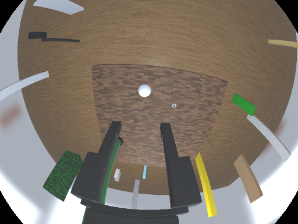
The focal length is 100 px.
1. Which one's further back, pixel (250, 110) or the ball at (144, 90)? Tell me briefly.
Comparing the ball at (144, 90) and pixel (250, 110), the more distant object is pixel (250, 110).
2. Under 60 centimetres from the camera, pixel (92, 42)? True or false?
False.
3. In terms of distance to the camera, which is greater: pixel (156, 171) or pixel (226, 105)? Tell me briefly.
As for pixel (156, 171) and pixel (226, 105), the farther away is pixel (156, 171).
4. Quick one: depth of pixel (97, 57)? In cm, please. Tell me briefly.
The depth of pixel (97, 57) is 124.8 centimetres.
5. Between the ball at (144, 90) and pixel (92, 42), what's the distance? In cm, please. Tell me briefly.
The vector from the ball at (144, 90) to pixel (92, 42) has a length of 140.0 centimetres.
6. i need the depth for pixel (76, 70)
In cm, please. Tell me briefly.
The distance from the camera to pixel (76, 70) is 133.5 centimetres.
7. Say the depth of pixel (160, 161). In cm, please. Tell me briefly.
Relative to the camera, pixel (160, 161) sits at a depth of 75.6 centimetres.
